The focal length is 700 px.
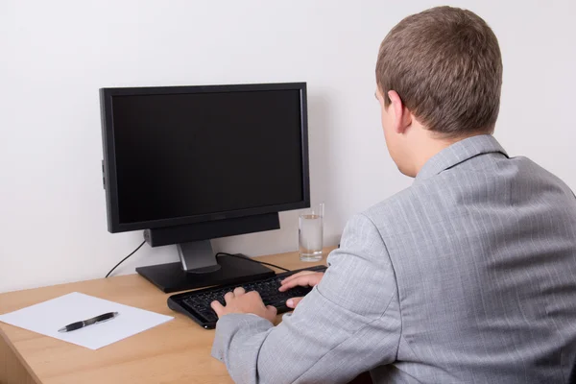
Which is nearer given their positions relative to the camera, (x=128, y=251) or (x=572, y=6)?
(x=128, y=251)

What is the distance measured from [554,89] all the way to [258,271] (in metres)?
1.38

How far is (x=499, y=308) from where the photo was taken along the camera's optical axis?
1.05 meters

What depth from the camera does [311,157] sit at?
7.00 ft

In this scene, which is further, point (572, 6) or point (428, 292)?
point (572, 6)

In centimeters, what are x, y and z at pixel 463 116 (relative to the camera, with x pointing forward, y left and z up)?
(115, -29, 12)

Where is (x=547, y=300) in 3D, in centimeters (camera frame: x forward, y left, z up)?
(111, -41, -17)

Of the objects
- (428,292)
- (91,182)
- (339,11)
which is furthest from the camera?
(339,11)

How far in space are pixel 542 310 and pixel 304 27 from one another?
1233mm

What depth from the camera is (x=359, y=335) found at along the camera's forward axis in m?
1.04

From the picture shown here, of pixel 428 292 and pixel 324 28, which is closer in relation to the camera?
pixel 428 292

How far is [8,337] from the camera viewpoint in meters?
1.44

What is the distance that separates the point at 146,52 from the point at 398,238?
3.45 ft

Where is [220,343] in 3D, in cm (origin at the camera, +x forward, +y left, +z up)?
(130, 13, -28)

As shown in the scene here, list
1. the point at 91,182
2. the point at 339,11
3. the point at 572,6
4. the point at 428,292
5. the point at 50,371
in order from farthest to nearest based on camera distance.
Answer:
1. the point at 572,6
2. the point at 339,11
3. the point at 91,182
4. the point at 50,371
5. the point at 428,292

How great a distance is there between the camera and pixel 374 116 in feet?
7.30

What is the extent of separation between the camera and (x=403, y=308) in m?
1.02

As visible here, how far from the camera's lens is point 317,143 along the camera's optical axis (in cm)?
214

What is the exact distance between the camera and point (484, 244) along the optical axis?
104 cm

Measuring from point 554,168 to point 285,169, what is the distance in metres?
1.20

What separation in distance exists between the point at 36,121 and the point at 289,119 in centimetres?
66

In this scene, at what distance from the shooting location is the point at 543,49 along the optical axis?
2.51 metres

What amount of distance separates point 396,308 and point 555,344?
0.28 m
